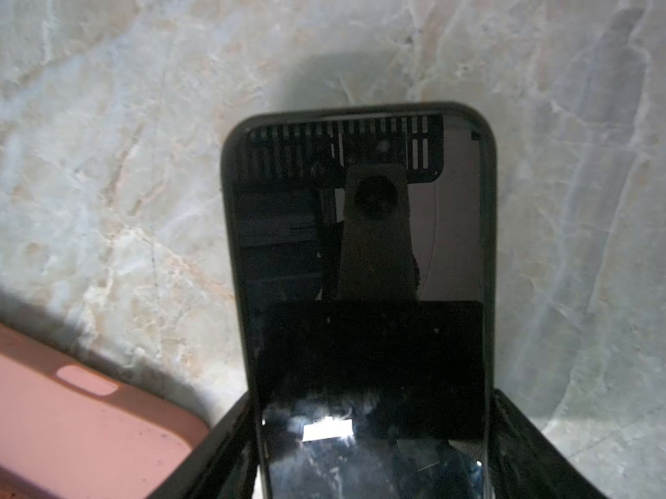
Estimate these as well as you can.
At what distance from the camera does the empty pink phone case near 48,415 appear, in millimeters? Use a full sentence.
The distance between the lens and the empty pink phone case near 48,415 is 117 millimeters.
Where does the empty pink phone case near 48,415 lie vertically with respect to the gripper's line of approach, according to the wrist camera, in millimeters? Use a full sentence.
The gripper's vertical error to the empty pink phone case near 48,415, expressed in its own frame, is 24 millimeters down.
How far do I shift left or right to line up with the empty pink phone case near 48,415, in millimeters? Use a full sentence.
Seen from the wrist camera, the empty pink phone case near 48,415 is offset from the fingertips by 134 millimeters to the left.
